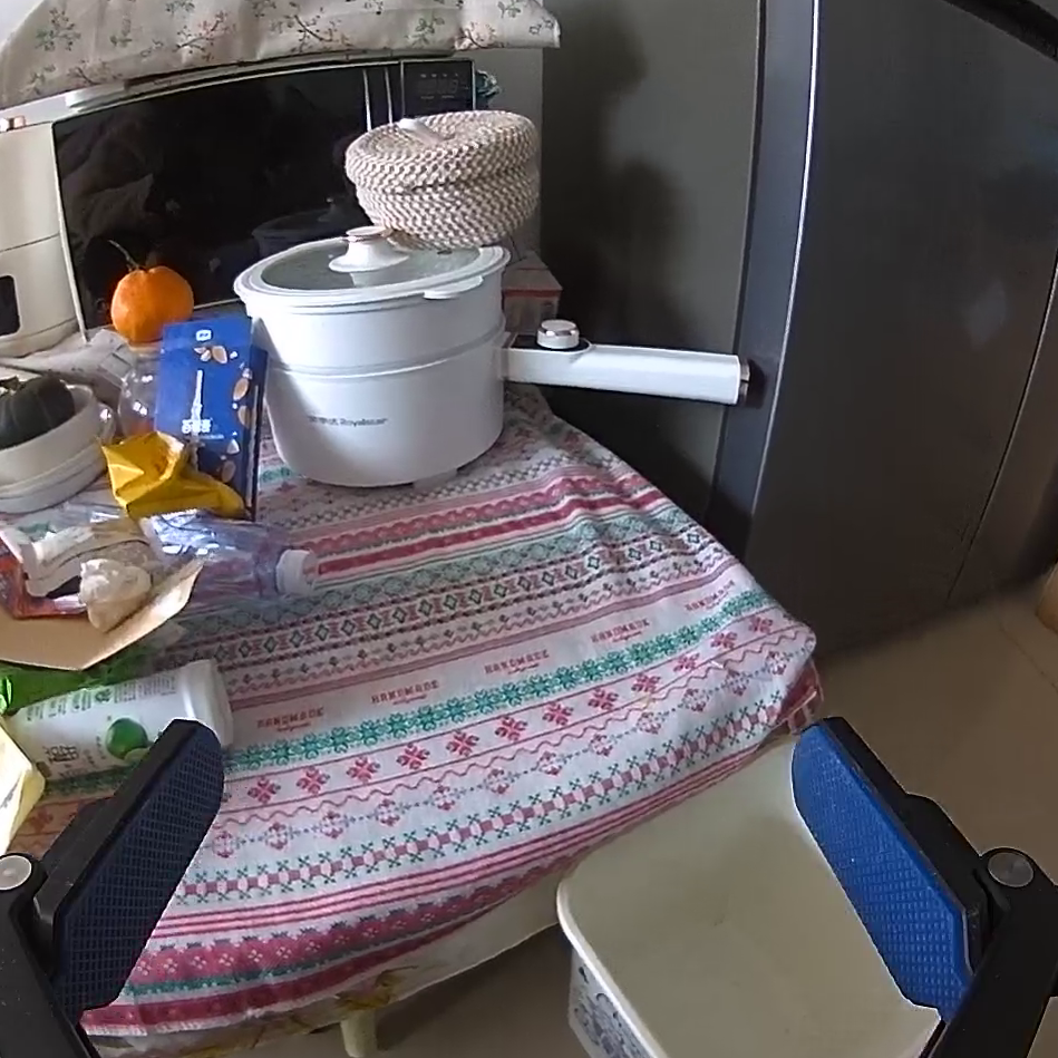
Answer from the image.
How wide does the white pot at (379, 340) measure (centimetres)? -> About 18.8 cm
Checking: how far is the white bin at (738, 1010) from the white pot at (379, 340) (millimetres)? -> About 578 mm
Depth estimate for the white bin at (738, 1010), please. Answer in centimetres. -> About 40.8 cm
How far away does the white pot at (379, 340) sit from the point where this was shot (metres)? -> About 0.487 m
